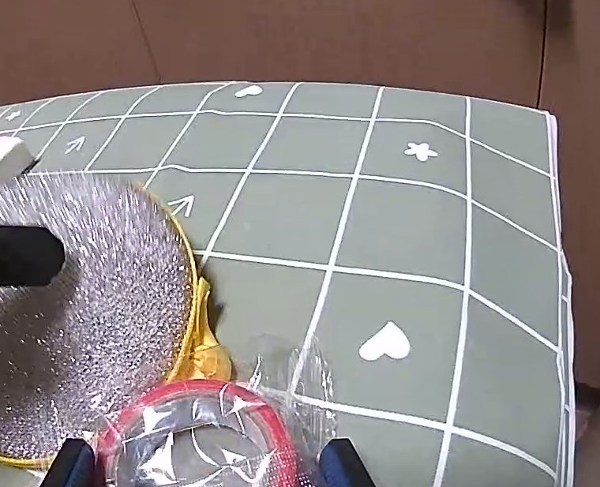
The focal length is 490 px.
[request] Report the point-to-point distance between pixel column 538, row 171 and the brown cardboard wall seen at column 288, row 19. No need to be exact.
[reply] 12 inches.
[request] How far does pixel column 226, row 482 lie from the point of view of this shot? No need to be exact.
[reply] 4 inches.
[request] Ranking the brown cardboard wall seen at column 288, row 19 and pixel column 270, row 465 by distance from the camera, which comes out farther?
[reply] The brown cardboard wall seen at column 288, row 19.
[request] Find the depth of pixel column 538, row 171. No need to be exact.
[reply] 9 inches.
[request] Find out if pixel column 354, row 93 is farther than 14 inches from the camera
[reply] No.
[request] Camera-to-pixel column 302, row 339 range? No need to be exact.
[reply] 6 inches.
[request] Could you estimate how far pixel column 533, row 376 is from the camera? No need to be exact.
[reply] 6 inches.
[request] Where along the depth axis is pixel column 229, row 50, counting from the camera? No need to be exact.
[reply] 20 inches.
